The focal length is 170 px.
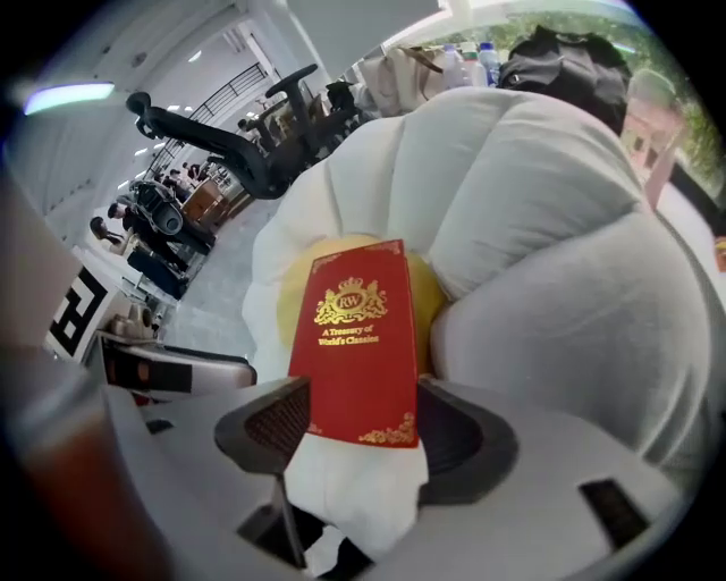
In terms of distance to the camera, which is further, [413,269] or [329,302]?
[413,269]

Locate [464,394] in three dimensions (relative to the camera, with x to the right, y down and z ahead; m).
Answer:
(0.042, 0.041, 0.058)

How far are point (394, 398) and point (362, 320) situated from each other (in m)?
0.10

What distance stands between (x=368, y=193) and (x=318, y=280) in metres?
0.25

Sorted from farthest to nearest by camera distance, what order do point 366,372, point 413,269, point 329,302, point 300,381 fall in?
point 413,269
point 329,302
point 366,372
point 300,381

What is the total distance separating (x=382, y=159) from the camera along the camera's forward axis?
32.6 centimetres

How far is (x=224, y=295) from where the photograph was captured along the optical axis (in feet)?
3.70

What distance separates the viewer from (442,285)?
27.1 cm

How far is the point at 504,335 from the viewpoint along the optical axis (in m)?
0.12

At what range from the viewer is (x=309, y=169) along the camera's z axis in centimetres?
45.6

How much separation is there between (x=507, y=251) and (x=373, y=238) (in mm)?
279

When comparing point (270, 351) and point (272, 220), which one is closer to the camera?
point (270, 351)

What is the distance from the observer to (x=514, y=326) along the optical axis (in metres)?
0.12

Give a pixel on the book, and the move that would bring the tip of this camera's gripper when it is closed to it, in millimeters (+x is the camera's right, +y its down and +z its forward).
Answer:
[357, 340], offset (1, 2, 89)

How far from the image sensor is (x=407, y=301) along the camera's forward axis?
198mm

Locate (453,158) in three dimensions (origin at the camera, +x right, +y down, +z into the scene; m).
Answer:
(0.149, -0.224, 0.219)

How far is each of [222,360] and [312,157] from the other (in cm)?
82.6

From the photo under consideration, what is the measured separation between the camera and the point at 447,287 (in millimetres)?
261
